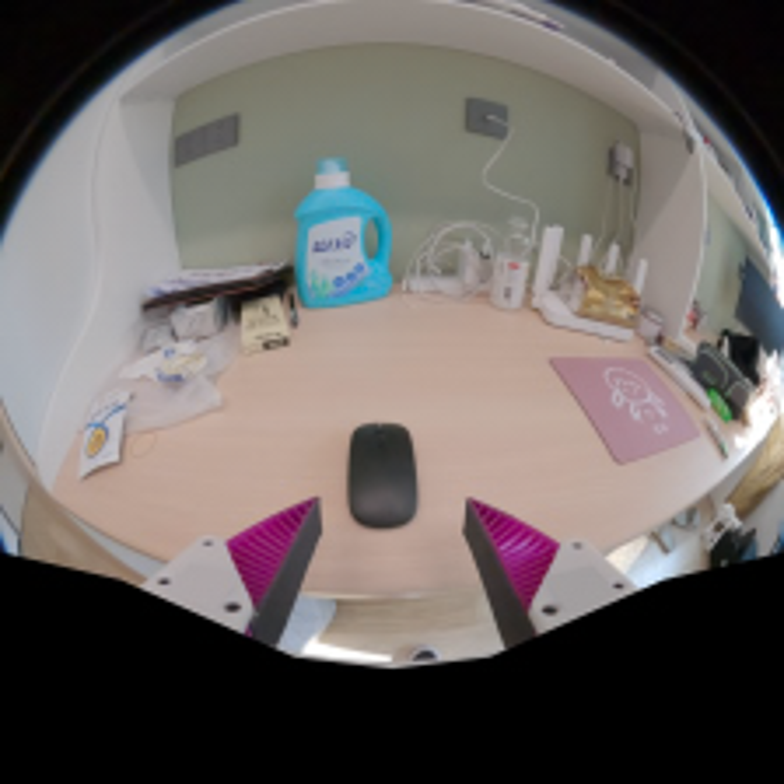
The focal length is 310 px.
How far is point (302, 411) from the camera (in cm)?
33.4
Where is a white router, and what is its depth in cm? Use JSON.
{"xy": [547, 302], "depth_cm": 52.2}
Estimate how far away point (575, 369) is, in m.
0.411
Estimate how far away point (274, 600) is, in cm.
7.7
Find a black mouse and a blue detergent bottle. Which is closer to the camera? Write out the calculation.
Black mouse: pixel (383, 474), depth ≈ 24.3 cm
Blue detergent bottle: pixel (334, 267), depth ≈ 49.3 cm
Depths: 24.3 < 49.3
Answer: black mouse
